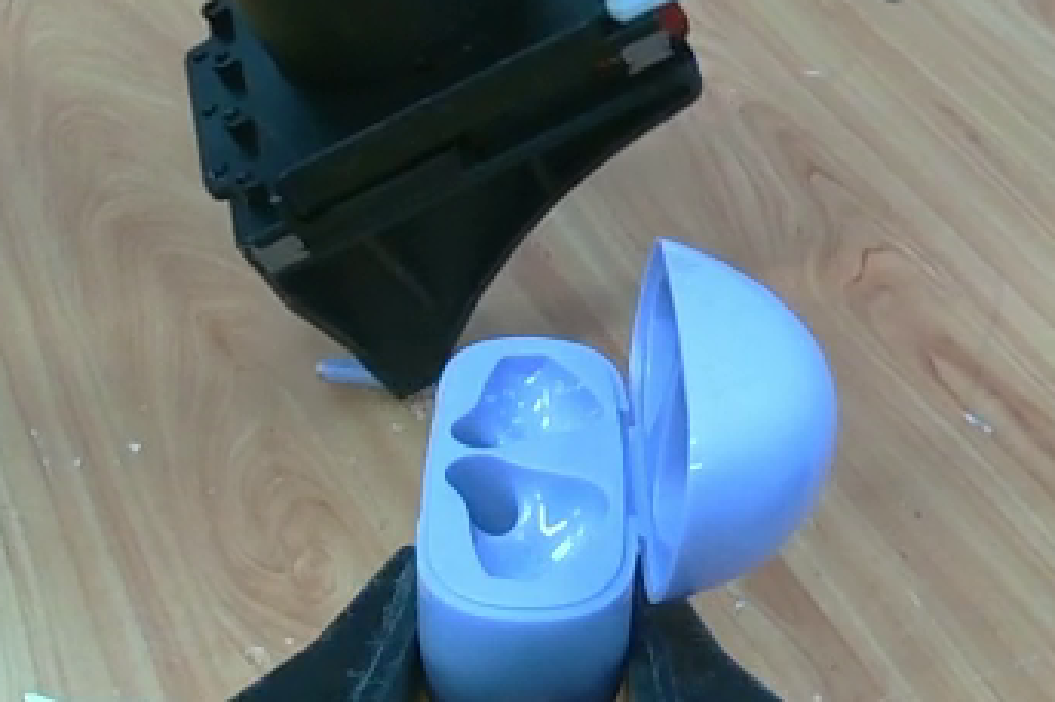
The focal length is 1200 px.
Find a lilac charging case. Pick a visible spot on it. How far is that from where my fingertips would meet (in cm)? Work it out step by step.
Where the fingertips would meet: at (531, 581), depth ≈ 14.9 cm
Lilac charging case: at (581, 485), depth ≈ 11.6 cm
Forward = object depth - fingertip depth = 11.6 - 14.9 = -3.3 cm
Right of the fingertips ≈ 0.6 cm
Down from the fingertips ≈ -1.4 cm
Distance = sqrt(forward^2 + right^2 + down^2) = sqrt((-3.3)^2 + 0.6^2 + (-1.4)^2) = 3.6 cm
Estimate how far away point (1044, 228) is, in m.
0.40
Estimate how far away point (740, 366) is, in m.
0.11
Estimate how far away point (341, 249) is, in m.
0.26
